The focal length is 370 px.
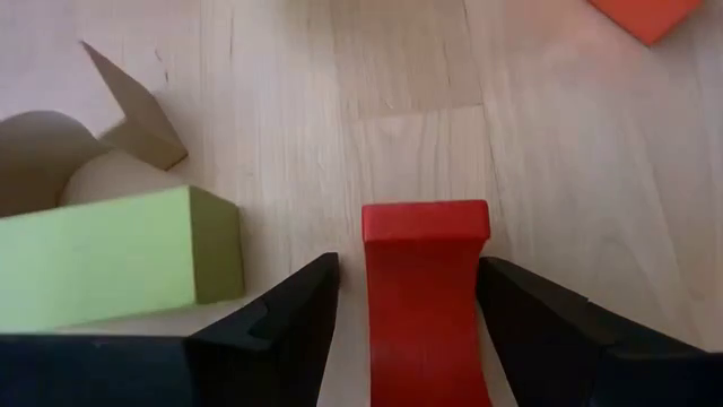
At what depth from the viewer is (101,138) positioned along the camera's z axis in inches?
3.71

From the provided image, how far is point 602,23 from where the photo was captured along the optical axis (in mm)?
119

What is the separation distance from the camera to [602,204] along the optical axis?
10.9cm

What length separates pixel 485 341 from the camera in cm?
10.4

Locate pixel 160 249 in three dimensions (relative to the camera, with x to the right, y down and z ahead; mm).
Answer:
(-49, 10, 87)

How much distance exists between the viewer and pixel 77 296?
8.5 cm

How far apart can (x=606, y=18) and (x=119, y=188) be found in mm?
171

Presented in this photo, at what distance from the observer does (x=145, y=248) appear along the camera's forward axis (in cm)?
8.7

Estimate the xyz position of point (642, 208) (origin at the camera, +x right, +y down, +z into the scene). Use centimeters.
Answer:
(8.3, 0.0, 10.8)

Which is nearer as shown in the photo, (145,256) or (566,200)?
(145,256)

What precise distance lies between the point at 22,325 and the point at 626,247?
159mm

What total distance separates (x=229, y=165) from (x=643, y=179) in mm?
129

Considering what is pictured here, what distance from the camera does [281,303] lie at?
0.072 metres

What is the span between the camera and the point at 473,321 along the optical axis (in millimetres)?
96

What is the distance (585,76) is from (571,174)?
0.034 meters

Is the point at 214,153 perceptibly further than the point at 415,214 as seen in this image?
Yes

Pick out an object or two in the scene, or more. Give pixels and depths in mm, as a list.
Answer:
- red block (424, 295): 95 mm
- green block (107, 271): 86 mm
